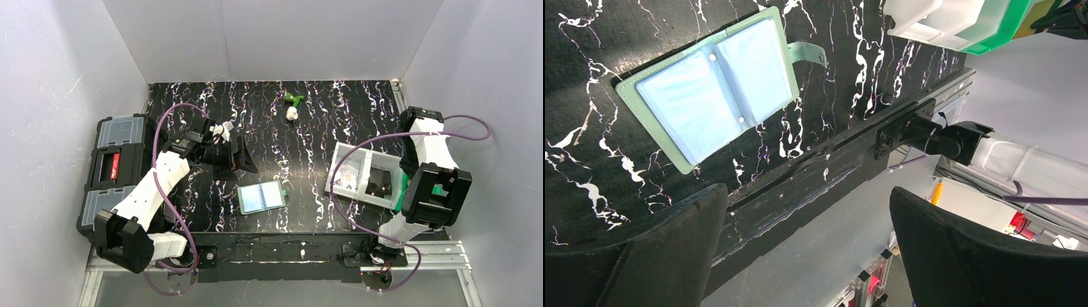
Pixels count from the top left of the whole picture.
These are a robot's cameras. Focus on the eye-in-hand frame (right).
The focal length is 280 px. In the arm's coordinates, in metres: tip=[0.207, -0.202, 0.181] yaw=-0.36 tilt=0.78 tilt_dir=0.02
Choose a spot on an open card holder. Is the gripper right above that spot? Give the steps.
Open card holder: at (711, 83)
Where the gripper would land: (688, 101)
Offset right in the image ~ 0.024 m
Offset up in the image ~ 0.010 m
Image right, in the arm's axes = (cos(yaw), sin(yaw)) = (cos(-0.36), sin(-0.36)) = (0.936, -0.352)
Image up, in the arm's axes = (-sin(yaw), cos(yaw)) = (0.352, 0.936)
Move = offset right * image right + offset up * image up = 0.024 * (0.936, -0.352) + 0.010 * (0.352, 0.936) = (0.026, 0.001) m
Target = tip + move = (0.207, -0.202) + (0.026, 0.001) = (0.233, -0.201) m
Distance to move = sqrt(0.026**2 + 0.001**2) = 0.026 m
Lined up (within 0.02 m)? 0.026 >= 0.02, so no
